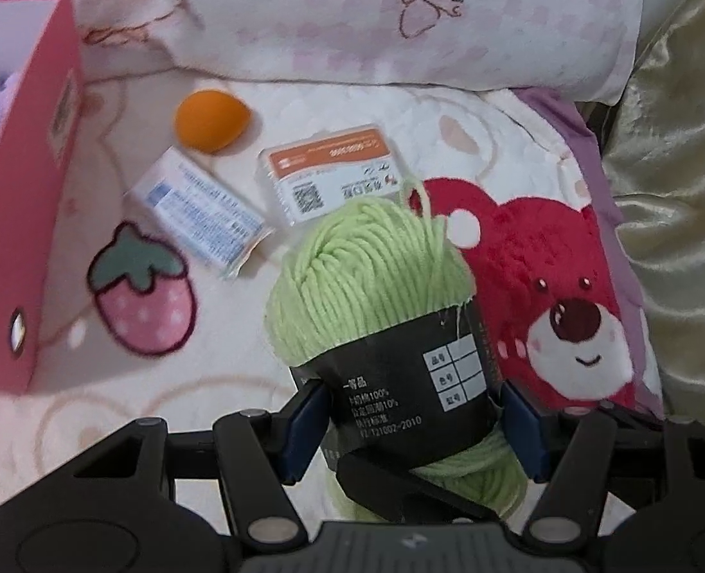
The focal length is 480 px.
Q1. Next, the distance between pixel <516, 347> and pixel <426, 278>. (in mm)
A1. 209

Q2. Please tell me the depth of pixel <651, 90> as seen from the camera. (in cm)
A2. 62.7

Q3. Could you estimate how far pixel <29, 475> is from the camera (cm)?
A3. 20.7

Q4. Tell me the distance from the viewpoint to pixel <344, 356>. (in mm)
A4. 140

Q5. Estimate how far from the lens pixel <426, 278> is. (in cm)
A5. 14.1

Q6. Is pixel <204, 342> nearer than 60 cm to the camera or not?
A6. yep

